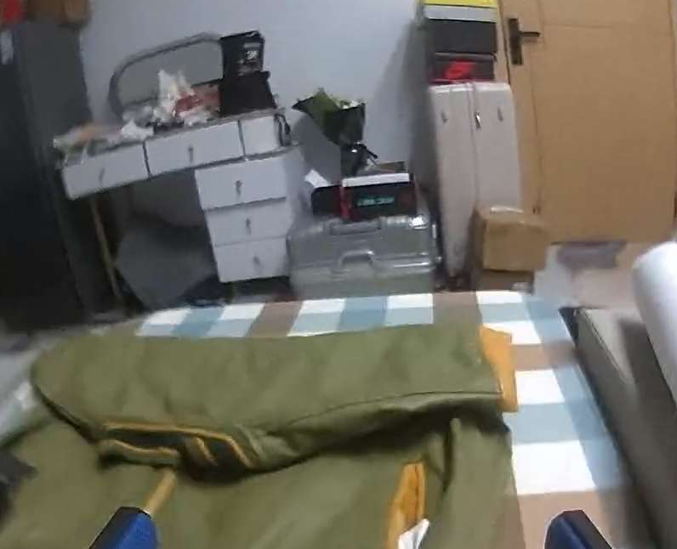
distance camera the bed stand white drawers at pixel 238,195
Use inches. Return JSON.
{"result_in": 73.7}
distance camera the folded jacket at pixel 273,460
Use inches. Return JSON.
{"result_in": 14.9}
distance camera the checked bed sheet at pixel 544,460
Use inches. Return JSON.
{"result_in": 14.6}
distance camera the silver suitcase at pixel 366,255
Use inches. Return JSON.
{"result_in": 62.6}
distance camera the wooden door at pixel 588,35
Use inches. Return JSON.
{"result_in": 73.7}
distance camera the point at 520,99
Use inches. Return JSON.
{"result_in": 79.4}
